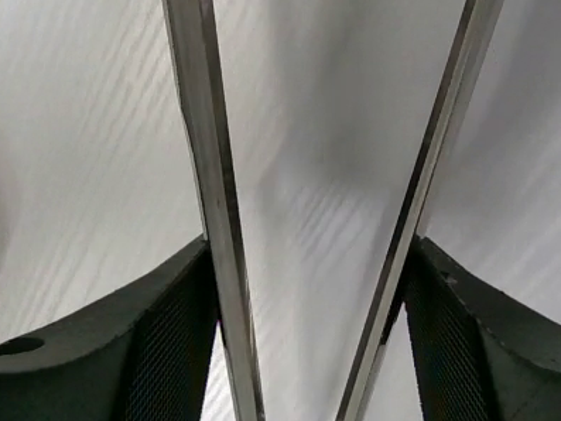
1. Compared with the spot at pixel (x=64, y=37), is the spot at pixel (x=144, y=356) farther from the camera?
nope
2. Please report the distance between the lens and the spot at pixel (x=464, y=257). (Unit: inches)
6.4
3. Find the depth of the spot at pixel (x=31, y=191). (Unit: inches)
6.9
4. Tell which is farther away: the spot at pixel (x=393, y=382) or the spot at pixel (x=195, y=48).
spot at pixel (x=393, y=382)
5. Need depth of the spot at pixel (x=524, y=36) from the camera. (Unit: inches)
5.1
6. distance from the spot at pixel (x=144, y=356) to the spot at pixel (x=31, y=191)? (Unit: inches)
4.3
